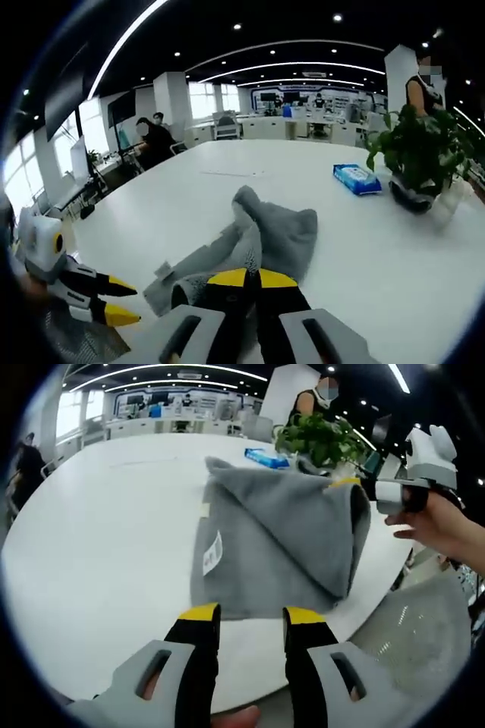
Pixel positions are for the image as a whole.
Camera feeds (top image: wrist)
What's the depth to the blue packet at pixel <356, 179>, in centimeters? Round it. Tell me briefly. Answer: 40 cm, roughly.
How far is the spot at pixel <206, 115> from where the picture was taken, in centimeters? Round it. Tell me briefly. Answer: Looks like 526 cm.
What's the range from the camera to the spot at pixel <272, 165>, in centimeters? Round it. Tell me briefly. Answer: 65 cm.
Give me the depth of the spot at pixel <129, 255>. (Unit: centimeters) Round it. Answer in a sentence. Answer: I'd estimate 27 cm.
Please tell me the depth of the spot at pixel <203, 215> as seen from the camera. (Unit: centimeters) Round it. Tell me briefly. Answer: Looks like 39 cm.
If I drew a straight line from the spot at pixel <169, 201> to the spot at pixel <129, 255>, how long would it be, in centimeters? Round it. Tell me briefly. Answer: Close to 23 cm.
